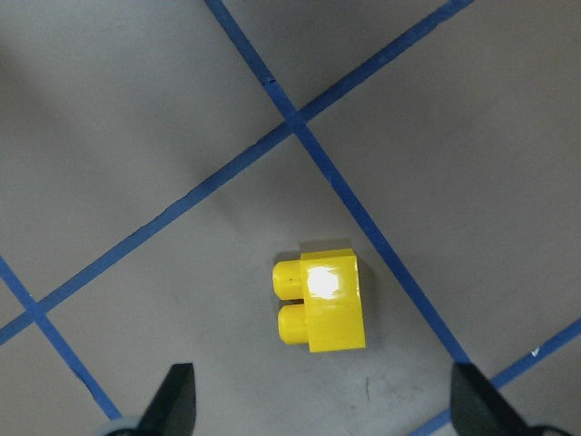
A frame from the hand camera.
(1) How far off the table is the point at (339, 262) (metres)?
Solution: 0.03m
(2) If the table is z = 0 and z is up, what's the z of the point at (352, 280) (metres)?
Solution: 0.03m
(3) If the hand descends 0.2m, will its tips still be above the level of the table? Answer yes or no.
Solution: no
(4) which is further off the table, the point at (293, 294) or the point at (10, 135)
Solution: the point at (293, 294)
